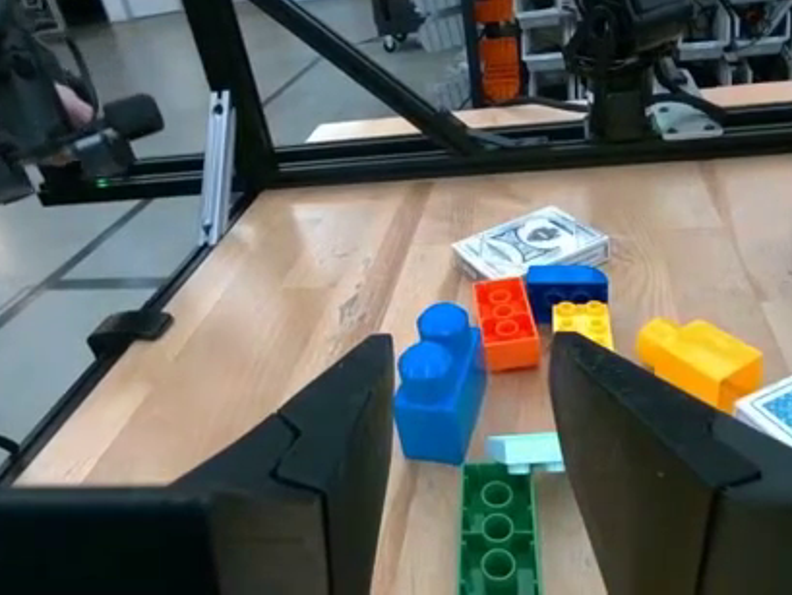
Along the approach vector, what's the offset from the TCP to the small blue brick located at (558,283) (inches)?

The small blue brick located at (558,283): 9.8 inches.

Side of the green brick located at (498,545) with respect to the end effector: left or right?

Right, judging by the image.

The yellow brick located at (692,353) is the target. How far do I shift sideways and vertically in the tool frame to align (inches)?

The in-plane displacement from the gripper axis to the yellow brick located at (692,353) amounts to 5.0 inches right and 4.0 inches down.

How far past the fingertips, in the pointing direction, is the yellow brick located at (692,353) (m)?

Something like 0.175 meters.

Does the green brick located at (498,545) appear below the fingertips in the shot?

Yes.

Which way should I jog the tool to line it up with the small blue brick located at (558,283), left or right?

Right!

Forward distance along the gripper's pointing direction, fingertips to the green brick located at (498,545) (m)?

I'd say 0.096 meters.

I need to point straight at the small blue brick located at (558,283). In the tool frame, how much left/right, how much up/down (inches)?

The sideways and vertical offset from the gripper's axis to the small blue brick located at (558,283) is 3.1 inches right and 3.8 inches down.

